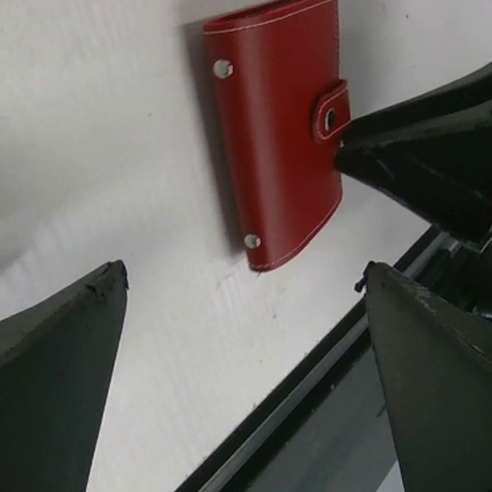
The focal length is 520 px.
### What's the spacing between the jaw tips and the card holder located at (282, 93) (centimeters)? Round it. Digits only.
9

